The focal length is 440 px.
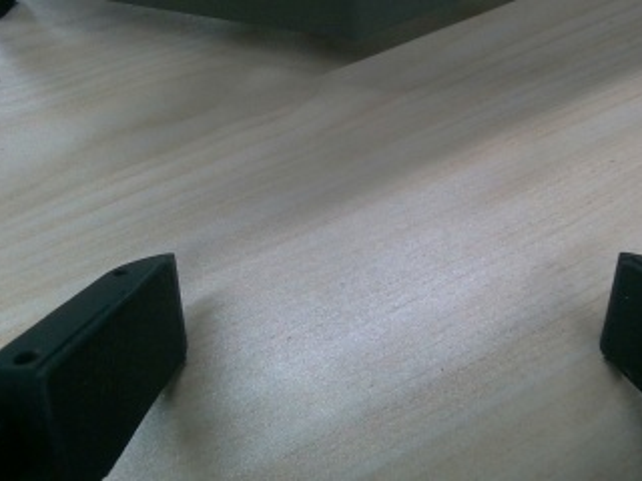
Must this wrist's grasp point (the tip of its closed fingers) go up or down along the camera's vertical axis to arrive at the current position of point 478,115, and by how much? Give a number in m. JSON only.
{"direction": "up", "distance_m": 0.039}

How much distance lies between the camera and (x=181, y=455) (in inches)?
2.98

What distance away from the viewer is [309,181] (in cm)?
10.0

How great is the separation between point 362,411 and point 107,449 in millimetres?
40

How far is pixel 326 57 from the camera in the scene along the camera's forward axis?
119 millimetres

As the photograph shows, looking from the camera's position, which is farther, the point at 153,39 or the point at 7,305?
the point at 153,39

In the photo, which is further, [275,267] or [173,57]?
[173,57]

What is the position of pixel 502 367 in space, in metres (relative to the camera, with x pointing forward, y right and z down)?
(0.079, 0.034, 0.024)

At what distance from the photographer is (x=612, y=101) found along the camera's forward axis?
10.7cm

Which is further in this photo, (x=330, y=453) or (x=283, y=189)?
(x=283, y=189)

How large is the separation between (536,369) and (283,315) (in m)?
0.05

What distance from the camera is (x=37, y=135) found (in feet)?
0.36

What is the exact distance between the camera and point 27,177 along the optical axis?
10.5cm

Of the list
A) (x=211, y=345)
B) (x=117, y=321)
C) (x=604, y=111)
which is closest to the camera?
(x=117, y=321)

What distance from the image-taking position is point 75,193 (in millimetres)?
102

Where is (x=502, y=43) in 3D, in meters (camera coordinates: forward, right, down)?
(0.118, 0.051, -0.055)

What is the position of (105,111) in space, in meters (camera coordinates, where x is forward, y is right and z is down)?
(0.113, -0.054, -0.033)

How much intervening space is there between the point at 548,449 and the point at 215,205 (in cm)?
8.1

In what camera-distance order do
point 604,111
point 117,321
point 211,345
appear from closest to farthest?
point 117,321, point 211,345, point 604,111

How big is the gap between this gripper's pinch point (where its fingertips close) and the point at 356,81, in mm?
50

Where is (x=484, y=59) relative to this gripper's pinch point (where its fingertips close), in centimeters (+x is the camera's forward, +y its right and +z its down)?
(0.3, 2.8, -5.7)

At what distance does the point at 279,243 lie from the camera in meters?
0.09

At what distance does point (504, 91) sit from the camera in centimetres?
11.0

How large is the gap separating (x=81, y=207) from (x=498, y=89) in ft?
0.35

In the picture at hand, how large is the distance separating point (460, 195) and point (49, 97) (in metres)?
0.11

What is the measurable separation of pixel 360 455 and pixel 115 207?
73mm

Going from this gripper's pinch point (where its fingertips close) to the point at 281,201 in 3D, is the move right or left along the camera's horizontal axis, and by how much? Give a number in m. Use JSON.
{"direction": "left", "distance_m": 0.026}
